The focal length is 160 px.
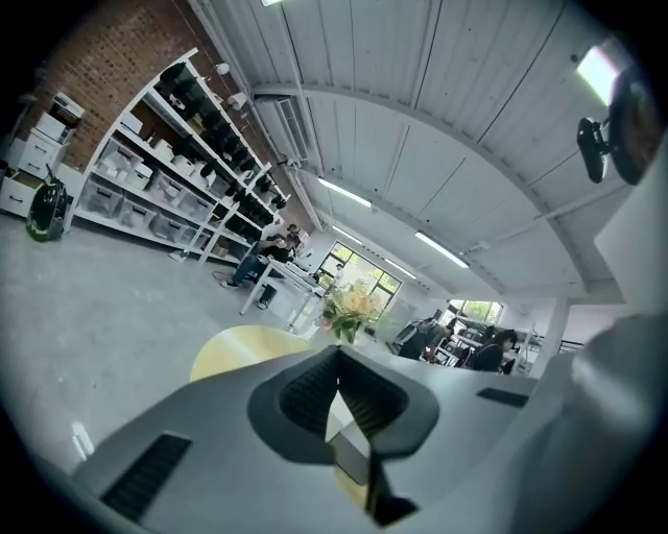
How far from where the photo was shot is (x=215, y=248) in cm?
230.0

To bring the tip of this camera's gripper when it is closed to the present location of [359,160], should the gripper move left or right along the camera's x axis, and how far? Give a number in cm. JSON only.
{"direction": "right", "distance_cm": 42.2}

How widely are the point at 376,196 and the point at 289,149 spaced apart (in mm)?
1949

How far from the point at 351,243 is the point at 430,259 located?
97.07 inches

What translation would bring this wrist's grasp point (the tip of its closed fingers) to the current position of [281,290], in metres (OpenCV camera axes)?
(-0.629, 0.193, 1.675)

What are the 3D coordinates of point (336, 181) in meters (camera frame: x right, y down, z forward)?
(0.049, -1.894, 3.142)

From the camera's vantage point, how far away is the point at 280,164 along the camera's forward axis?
8.962 ft

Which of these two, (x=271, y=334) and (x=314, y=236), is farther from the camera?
(x=314, y=236)

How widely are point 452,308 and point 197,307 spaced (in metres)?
6.299

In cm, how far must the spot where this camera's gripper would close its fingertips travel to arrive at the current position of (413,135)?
229.5

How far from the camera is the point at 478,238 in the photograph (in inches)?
82.50

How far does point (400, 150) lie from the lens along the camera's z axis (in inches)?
67.86

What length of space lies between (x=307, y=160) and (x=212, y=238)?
2578 mm

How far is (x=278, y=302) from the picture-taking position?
2464 mm

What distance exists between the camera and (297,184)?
3660 mm

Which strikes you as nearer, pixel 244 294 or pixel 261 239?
pixel 244 294

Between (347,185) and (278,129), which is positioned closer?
(278,129)

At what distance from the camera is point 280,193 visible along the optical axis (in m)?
2.932

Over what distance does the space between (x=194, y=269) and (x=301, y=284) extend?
1590 millimetres

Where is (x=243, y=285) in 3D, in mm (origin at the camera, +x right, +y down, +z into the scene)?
(-1595, 278, 2549)

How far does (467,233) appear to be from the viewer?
221.1cm

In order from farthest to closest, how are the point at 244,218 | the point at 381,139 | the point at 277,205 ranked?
the point at 277,205
the point at 244,218
the point at 381,139

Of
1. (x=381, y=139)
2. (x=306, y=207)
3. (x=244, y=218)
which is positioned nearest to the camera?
(x=381, y=139)

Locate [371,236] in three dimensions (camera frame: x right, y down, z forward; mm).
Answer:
(1132, -1030, 4731)

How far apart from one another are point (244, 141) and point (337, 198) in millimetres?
2761

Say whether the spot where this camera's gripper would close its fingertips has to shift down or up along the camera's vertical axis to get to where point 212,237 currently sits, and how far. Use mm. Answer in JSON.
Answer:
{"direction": "up", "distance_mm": 566}

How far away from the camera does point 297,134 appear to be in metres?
2.173
